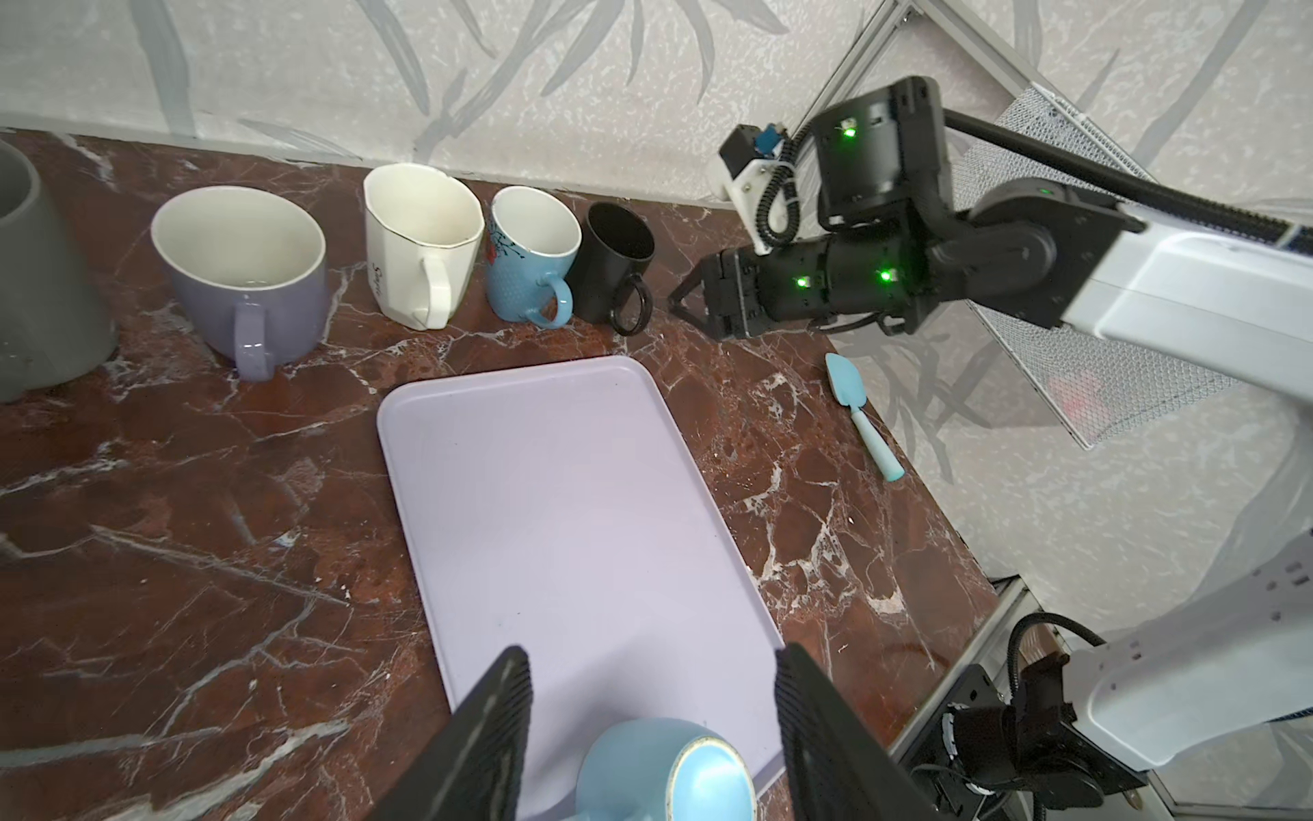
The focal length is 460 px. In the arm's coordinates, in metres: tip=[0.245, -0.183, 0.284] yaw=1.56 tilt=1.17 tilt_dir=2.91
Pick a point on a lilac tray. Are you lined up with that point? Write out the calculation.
Lilac tray: at (567, 496)
Spot straight below the gripper: (452, 751)
Error right in the image ≈ 0.055 m
Error up in the image ≈ 0.175 m
Image right, in the arm's axes = (cos(yaw), sin(yaw)) = (cos(1.56), sin(1.56)) = (0.011, 1.000)
Image up, in the arm's axes = (-sin(yaw), cos(yaw)) = (-1.000, 0.011)
Move = error right × image right + error up × image up = 0.055 × (0.011, 1.000) + 0.175 × (-1.000, 0.011) = (-0.174, 0.057) m
New position = tip + move = (0.245, -0.183) + (-0.174, 0.057) = (0.071, -0.126) m
Length of the move = √((-0.174)² + 0.057²) = 0.183 m
Lined up (within 0.02 m)? 0.183 ≥ 0.02, so no
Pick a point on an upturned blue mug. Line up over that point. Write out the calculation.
Upturned blue mug: at (661, 774)
Spot straight below the gripper: (452, 751)
Error right in the image ≈ 0.097 m
Error up in the image ≈ -0.013 m
Image right, in the arm's axes = (cos(yaw), sin(yaw)) = (cos(1.56), sin(1.56)) = (0.011, 1.000)
Image up, in the arm's axes = (-sin(yaw), cos(yaw)) = (-1.000, 0.011)
Move = error right × image right + error up × image up = 0.097 × (0.011, 1.000) + (-0.013) × (-1.000, 0.011) = (0.014, 0.097) m
New position = tip + move = (0.245, -0.183) + (0.014, 0.097) = (0.259, -0.086) m
Length of the move = √(0.014² + 0.097²) = 0.098 m
Already lined up (within 0.02 m)? 0.098 ≥ 0.02, so no
